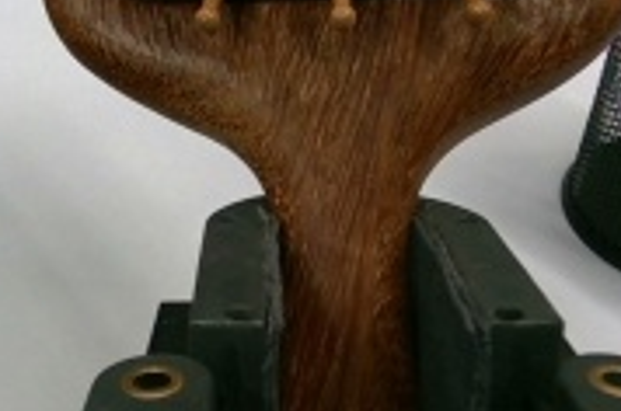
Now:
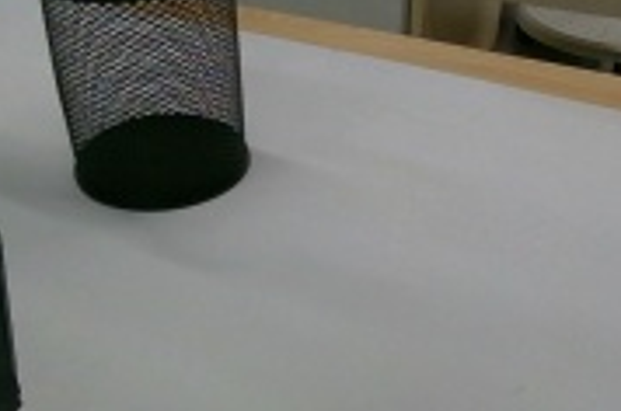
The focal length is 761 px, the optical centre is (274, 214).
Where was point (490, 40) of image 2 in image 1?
out of view
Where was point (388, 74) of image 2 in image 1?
out of view
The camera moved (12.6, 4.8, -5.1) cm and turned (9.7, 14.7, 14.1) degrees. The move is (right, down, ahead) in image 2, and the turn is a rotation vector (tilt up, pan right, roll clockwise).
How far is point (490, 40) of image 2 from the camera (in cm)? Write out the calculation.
In image 1: out of view, so can't triangulate
Estimated depth ~ 203.3 cm
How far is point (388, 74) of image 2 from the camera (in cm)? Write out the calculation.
In image 1: out of view, so can't triangulate
Estimated depth ~ 44.5 cm
